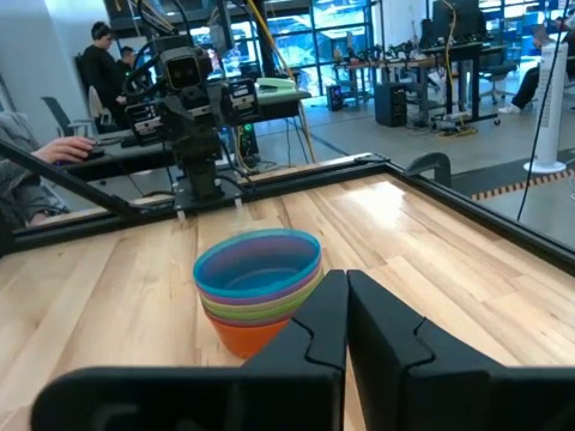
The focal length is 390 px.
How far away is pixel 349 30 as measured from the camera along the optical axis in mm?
4836

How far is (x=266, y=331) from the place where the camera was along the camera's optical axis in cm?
31.7

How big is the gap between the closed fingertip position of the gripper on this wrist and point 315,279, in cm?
22.8

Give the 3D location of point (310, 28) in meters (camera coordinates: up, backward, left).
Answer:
(2.303, -4.747, -0.296)

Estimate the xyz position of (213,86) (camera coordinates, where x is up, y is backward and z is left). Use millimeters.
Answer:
(185, -565, 104)

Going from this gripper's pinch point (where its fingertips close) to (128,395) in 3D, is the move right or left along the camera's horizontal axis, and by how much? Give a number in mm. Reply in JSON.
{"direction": "left", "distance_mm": 32}

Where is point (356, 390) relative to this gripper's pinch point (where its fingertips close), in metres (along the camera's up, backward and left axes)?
(-0.120, -0.194, -0.037)

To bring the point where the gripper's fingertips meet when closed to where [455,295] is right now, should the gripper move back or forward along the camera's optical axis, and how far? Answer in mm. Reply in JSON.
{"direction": "forward", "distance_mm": 285}

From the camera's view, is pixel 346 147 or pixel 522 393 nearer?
pixel 522 393

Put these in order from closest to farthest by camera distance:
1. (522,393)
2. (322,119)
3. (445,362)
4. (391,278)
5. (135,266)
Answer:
(522,393)
(445,362)
(391,278)
(135,266)
(322,119)

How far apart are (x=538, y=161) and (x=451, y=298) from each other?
10.314 feet

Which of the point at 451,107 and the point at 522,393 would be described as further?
the point at 451,107

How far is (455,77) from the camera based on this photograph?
4.36m

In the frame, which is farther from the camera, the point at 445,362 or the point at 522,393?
the point at 445,362

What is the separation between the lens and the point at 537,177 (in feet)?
9.09

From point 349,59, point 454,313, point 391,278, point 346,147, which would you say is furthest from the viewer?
point 349,59

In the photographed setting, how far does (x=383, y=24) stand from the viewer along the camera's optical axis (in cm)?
467.1

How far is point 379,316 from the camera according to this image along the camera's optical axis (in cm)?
7.5

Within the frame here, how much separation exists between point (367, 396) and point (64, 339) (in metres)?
0.45

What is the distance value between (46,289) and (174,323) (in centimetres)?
24.8

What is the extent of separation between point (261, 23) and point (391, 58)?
3.66 meters

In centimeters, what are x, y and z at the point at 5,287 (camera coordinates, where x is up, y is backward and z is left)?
(-10.5, -58.2, 40.6)

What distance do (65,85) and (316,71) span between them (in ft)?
9.87

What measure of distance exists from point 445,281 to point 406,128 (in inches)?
179.20

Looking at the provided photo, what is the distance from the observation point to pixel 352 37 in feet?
15.98

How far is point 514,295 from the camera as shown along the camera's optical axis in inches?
14.85

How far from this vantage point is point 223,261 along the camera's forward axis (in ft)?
1.30
